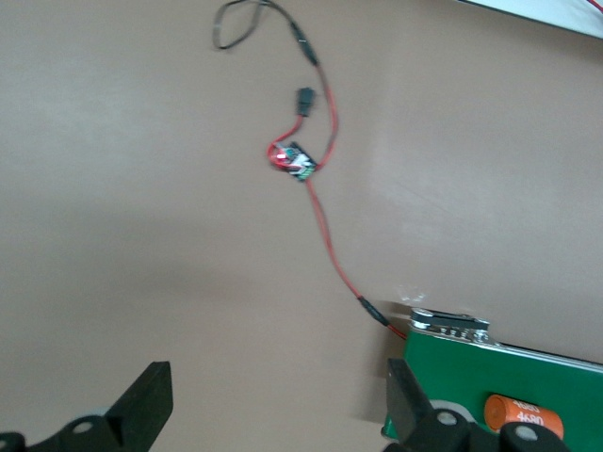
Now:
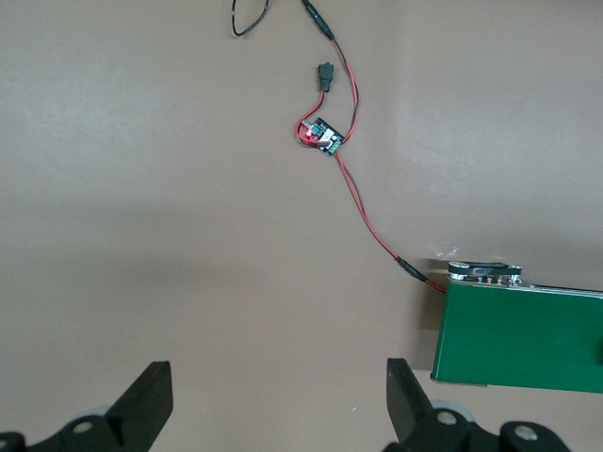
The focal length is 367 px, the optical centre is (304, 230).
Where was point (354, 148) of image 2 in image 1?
[327, 177]
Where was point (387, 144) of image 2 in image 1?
[362, 177]
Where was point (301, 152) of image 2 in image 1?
[272, 174]
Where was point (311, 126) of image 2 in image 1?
[284, 149]
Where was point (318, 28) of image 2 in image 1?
[303, 52]
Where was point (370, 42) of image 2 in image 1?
[355, 73]
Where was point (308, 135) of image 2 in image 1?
[280, 157]
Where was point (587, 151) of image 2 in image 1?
[565, 209]
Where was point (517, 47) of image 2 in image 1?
[502, 97]
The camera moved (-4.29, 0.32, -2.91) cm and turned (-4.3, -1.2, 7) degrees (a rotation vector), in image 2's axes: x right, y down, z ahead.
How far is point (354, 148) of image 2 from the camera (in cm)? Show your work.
Match in image 1: (327, 177)
Lens distortion: small
With the camera's turn undone = (327, 177) rotated by (4.3, 1.2, -7) degrees = (327, 146)
Parallax in x = 327 - 354 = -27 px
Pixels from centre = 327 - 304 = 23 px
Depth = (focal length * move right - pixels from centre * move ahead) / parallax = (367 * (-4.29) - 23 * (-2.91)) / (-27) = (-1574.43 - (-66.93)) / (-27) = -1507.5 / (-27) = 55.8 cm
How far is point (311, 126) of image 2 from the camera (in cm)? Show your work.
Match in image 1: (284, 149)
Lens distortion: small
With the camera's turn undone = (284, 149) rotated by (4.3, 1.2, -7) degrees = (280, 122)
Parallax in x = 280 - 311 = -31 px
Pixels from centre = 280 - 304 = -24 px
Depth = (focal length * move right - pixels from centre * move ahead) / parallax = (367 * (-4.29) - (-24) * (-2.91)) / (-31) = (-1574.43 - 69.84) / (-31) = -1644.27 / (-31) = 53.0 cm
